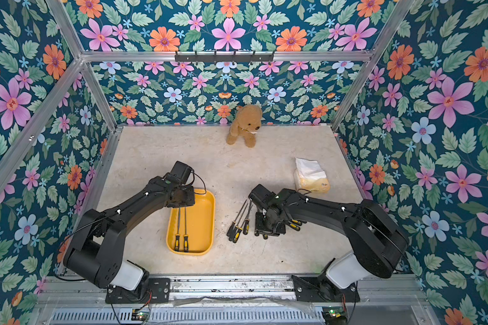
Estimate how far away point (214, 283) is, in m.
0.78
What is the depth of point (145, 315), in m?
0.72
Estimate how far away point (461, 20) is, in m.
0.64
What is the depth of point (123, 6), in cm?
81.5
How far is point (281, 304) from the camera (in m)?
0.72
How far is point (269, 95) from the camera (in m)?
1.13
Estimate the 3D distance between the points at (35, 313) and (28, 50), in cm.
82.1
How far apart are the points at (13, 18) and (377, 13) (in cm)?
119.4
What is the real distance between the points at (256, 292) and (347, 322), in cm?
27.1
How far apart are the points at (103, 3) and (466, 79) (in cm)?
112.7
